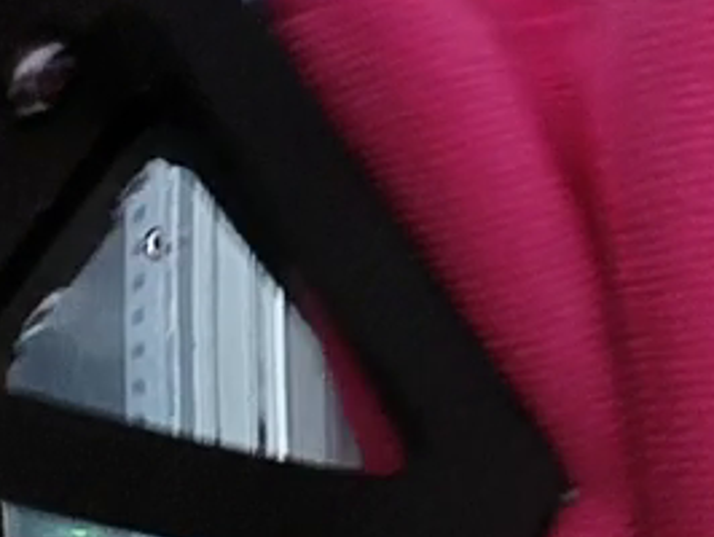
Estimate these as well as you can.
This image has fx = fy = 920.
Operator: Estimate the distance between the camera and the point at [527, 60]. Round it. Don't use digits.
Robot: Nine centimetres
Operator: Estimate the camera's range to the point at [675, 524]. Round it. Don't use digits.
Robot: Eight centimetres
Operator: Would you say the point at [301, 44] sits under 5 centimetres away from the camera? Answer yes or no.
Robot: No
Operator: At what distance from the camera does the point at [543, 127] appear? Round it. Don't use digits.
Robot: Nine centimetres
